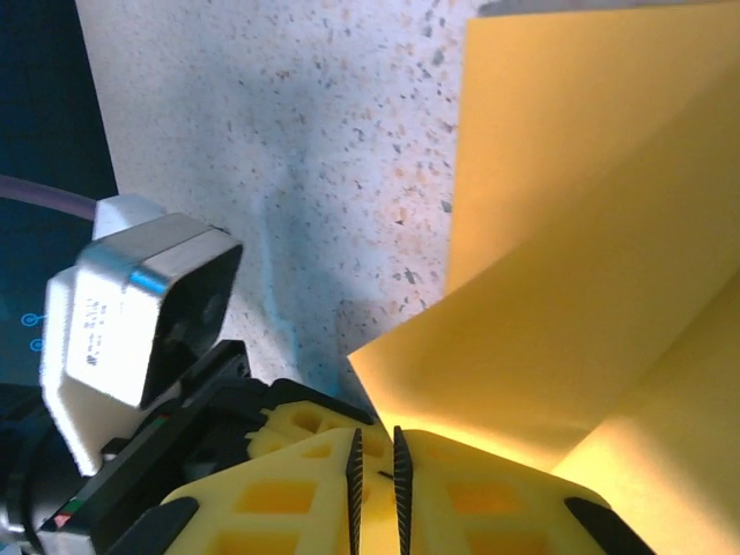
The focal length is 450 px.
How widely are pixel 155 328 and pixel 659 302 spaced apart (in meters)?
0.10

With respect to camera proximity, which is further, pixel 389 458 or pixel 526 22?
pixel 389 458

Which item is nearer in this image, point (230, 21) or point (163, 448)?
point (163, 448)

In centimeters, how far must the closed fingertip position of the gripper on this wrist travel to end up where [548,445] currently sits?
3.9

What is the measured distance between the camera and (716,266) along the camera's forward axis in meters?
0.07

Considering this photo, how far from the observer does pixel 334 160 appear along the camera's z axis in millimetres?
151

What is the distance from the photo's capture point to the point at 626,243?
0.265 feet

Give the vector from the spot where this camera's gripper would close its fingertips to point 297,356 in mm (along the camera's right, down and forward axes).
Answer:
(-37, 1, 124)

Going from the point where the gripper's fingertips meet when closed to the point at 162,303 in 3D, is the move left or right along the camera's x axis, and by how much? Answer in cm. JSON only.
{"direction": "left", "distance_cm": 5.0}

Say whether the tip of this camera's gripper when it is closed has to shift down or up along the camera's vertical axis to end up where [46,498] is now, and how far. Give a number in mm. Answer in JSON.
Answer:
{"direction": "down", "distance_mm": 36}

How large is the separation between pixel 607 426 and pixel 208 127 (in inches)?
9.10

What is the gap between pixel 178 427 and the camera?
0.14 metres

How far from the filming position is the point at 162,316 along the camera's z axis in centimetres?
10.7

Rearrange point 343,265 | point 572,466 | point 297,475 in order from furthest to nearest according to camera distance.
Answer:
point 343,265 > point 572,466 > point 297,475

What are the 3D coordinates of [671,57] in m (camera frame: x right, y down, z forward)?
(0.047, -0.035, 0.070)

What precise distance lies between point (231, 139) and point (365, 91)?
0.366ft

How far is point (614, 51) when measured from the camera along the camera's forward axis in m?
0.07

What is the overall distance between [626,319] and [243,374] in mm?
155

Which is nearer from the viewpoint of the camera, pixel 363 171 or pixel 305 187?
pixel 363 171

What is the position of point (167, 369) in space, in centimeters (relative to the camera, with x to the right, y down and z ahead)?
(-5.6, 2.4, 12.2)

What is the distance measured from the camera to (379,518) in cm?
12.8

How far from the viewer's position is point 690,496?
0.08 metres

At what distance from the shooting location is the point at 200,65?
0.751 ft

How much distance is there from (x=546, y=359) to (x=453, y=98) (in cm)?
6.3

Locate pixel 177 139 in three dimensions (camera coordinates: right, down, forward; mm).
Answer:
(-126, -93, 292)

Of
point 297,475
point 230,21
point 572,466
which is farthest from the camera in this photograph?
point 230,21

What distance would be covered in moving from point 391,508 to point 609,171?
0.11m
